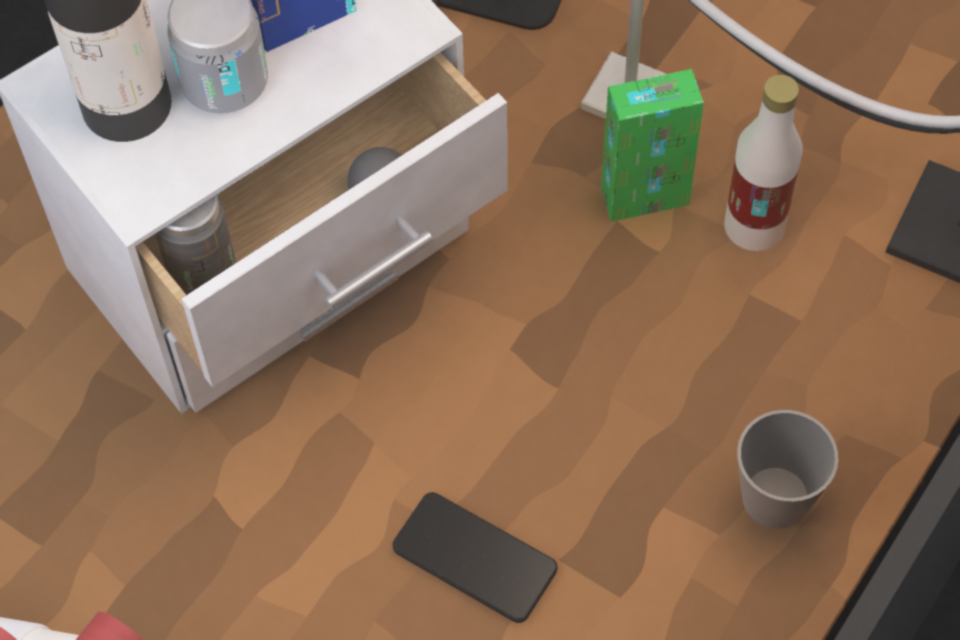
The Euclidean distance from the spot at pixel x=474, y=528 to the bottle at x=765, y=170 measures 0.42 m.
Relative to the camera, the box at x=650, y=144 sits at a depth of 1.91 m.
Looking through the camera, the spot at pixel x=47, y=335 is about 1.96 m away.
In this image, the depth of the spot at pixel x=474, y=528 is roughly 1.85 m.
